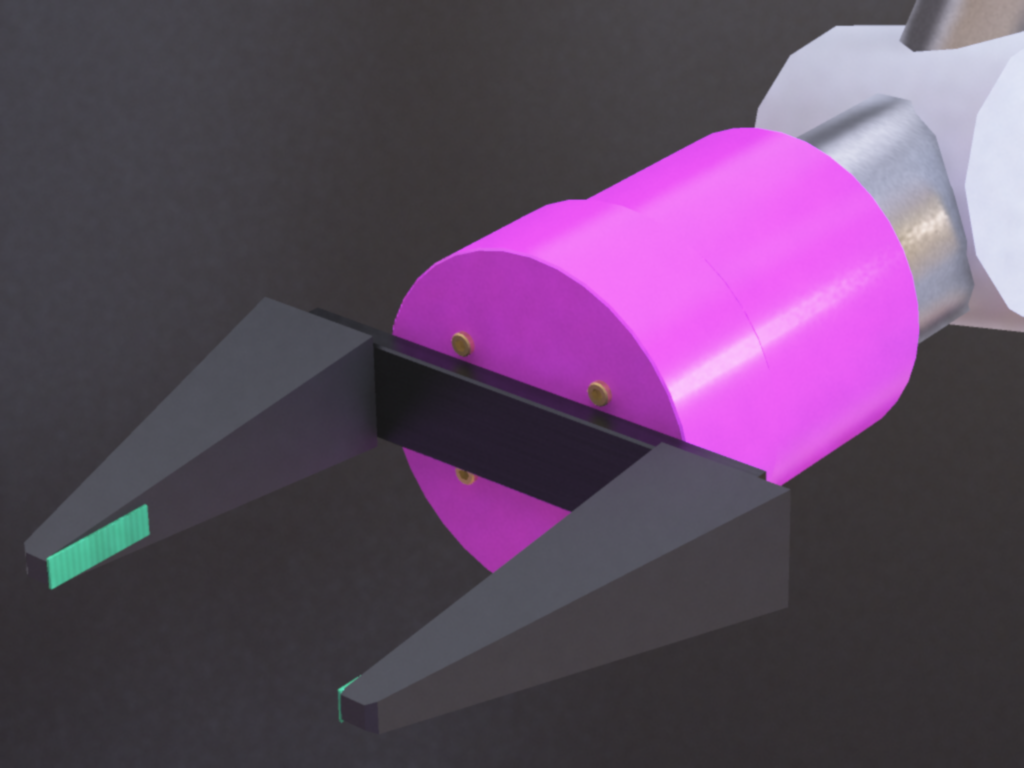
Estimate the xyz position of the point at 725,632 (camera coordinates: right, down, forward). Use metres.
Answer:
(0.065, 0.075, 1.013)

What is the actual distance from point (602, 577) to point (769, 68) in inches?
17.33

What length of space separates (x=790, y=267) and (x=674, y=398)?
0.05 meters

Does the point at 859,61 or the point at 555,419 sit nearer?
the point at 555,419

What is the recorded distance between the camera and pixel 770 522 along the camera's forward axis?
604 millimetres

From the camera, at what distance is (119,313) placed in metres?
0.89

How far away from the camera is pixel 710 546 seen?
59.7 cm

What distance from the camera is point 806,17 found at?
3.310ft

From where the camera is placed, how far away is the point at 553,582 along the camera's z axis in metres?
0.59

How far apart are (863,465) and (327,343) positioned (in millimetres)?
404

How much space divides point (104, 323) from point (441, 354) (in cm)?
25.0

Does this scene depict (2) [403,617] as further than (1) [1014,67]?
Yes

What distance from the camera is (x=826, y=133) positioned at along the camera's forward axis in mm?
715

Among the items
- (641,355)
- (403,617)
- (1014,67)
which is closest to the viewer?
(641,355)

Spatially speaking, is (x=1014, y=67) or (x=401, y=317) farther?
(x=1014, y=67)

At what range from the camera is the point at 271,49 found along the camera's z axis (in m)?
0.91

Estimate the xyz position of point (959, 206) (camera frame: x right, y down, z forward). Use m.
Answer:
(0.095, -0.038, 0.710)

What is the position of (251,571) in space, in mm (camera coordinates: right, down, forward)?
(-72, 52, 921)

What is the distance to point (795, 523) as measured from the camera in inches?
40.30

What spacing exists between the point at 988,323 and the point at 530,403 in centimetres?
14.2

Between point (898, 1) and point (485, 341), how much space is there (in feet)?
1.35

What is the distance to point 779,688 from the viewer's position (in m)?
1.03

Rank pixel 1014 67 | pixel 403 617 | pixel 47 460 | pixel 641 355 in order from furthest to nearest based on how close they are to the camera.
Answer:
pixel 403 617, pixel 47 460, pixel 1014 67, pixel 641 355
